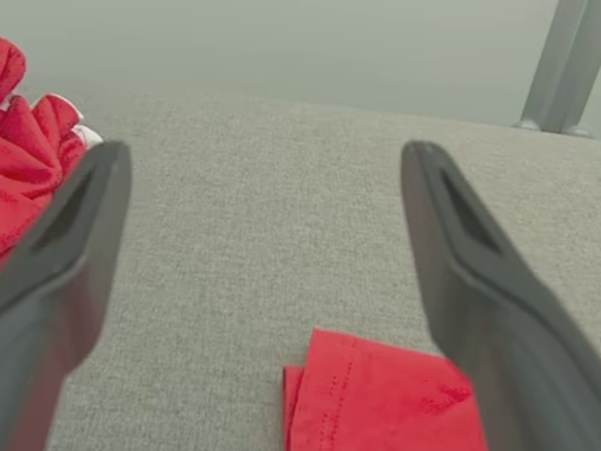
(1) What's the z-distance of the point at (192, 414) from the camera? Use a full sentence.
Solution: The estimated depth of the point at (192, 414) from the camera is 269 mm.
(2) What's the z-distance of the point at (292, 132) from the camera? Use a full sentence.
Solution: The estimated depth of the point at (292, 132) from the camera is 462 mm.
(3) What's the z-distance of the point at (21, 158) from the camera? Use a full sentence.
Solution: The estimated depth of the point at (21, 158) from the camera is 324 mm.
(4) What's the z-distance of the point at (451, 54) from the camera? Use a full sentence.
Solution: The estimated depth of the point at (451, 54) from the camera is 794 mm.
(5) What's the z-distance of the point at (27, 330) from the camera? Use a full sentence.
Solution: The estimated depth of the point at (27, 330) from the camera is 72 mm.
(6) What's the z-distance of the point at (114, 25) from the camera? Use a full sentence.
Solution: The estimated depth of the point at (114, 25) from the camera is 763 mm.
